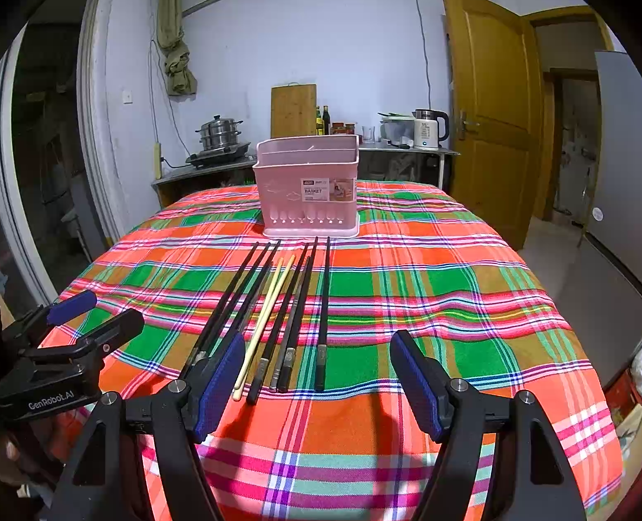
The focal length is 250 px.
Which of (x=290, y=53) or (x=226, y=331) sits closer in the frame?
(x=226, y=331)

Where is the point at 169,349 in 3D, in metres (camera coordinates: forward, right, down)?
(0.195, -0.140, 0.081)

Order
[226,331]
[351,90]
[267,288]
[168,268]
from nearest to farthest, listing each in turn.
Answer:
[226,331], [267,288], [168,268], [351,90]

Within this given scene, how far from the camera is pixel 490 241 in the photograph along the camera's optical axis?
0.312 metres

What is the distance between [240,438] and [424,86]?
200.3cm

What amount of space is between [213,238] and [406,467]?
39.0cm

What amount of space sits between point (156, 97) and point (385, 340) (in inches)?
73.07

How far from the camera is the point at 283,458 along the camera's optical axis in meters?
0.110

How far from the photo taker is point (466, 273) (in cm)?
25.7

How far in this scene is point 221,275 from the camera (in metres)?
0.296

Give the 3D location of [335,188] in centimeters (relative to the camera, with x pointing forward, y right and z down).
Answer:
(32.9, 2.0, -9.6)

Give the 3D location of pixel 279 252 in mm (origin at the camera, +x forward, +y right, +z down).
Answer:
(335, -55, -10)

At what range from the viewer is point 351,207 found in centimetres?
34.4

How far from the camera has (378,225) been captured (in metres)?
0.383

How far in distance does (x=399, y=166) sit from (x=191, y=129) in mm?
1541

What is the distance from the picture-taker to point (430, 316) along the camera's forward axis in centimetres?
21.2

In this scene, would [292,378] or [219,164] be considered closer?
[292,378]

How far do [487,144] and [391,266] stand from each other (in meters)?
1.562

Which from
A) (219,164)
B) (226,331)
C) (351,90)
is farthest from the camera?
(351,90)

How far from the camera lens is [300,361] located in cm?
18.5

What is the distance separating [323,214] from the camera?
35.4cm

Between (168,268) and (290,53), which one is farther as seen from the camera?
(290,53)

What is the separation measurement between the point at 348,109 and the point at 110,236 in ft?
5.700
